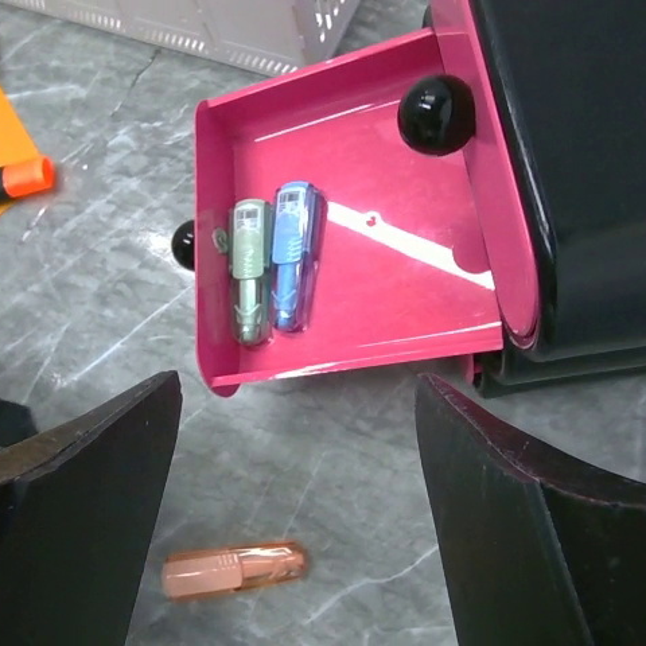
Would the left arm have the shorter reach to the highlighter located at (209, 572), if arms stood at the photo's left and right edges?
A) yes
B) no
A)
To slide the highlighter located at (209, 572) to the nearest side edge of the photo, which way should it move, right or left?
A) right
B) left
B)
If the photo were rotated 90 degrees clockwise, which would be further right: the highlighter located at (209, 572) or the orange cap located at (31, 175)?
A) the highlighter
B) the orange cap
B)
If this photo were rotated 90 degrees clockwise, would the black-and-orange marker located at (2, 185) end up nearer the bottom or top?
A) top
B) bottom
A)
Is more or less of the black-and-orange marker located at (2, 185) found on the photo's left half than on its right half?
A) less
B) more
B)
